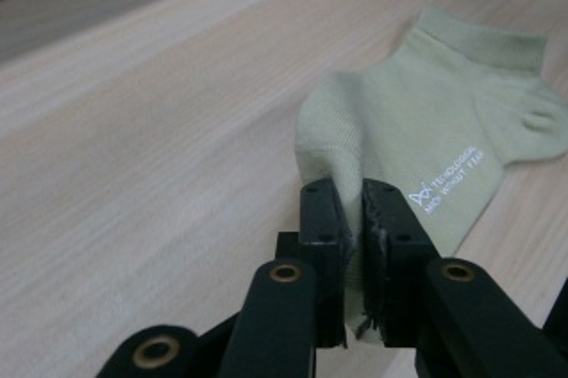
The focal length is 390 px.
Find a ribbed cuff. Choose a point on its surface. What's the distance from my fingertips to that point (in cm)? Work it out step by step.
Where the fingertips would meet: at (349, 209), depth ≈ 11.4 cm
Ribbed cuff: at (499, 47), depth ≈ 19.7 cm
Ahead = object depth - fingertip depth = 19.7 - 11.4 = 8.3 cm
Right of the fingertips ≈ 8.4 cm
Down from the fingertips ≈ -7.7 cm
Straight-line distance = √(ahead² + right² + down²) = √(8.3² + 8.4² + (-7.7)²) = 14.1 cm
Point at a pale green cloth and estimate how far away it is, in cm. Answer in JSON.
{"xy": [420, 123], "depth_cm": 17.2}
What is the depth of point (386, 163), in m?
0.15
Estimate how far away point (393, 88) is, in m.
0.18
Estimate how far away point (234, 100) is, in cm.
16.5
